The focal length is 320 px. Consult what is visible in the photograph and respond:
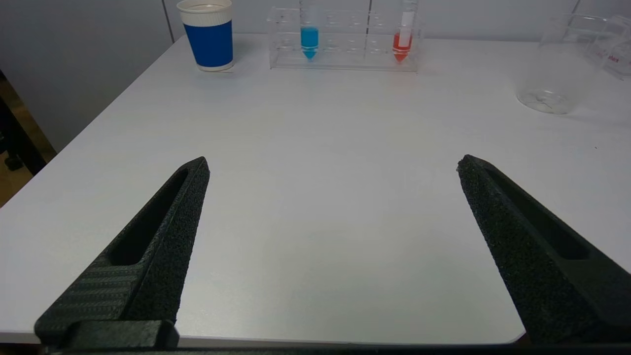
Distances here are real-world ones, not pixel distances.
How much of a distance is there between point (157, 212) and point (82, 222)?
0.804 feet

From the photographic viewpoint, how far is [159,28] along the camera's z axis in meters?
0.680

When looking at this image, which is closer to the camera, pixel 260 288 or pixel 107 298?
pixel 107 298

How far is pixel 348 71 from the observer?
20.19 inches

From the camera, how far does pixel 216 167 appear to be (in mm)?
330

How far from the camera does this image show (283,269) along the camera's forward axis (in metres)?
0.242

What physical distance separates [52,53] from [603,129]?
1044mm

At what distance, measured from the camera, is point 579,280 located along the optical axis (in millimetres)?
68

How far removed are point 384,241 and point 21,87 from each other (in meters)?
0.990

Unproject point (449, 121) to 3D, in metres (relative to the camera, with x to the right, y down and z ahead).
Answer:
(0.175, -0.068, 0.404)

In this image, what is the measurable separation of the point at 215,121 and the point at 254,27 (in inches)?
13.65

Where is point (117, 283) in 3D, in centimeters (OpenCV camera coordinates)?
(-4.2, 2.3, 6.8)

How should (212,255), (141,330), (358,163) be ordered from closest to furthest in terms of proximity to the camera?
1. (141,330)
2. (212,255)
3. (358,163)

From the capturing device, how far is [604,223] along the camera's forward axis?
0.279 metres

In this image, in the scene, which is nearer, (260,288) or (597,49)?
(260,288)

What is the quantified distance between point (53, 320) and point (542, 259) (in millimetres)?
107

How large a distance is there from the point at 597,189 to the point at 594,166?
0.134 feet

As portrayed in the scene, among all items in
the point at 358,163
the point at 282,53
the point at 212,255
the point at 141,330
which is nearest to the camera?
the point at 141,330

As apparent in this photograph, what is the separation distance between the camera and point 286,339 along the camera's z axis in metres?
0.204

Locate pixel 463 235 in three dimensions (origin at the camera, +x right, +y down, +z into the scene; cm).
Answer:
(12.7, 5.1, 26.7)

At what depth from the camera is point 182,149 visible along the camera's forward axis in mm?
353

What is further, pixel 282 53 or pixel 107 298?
pixel 282 53

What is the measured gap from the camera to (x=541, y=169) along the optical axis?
33.4 cm
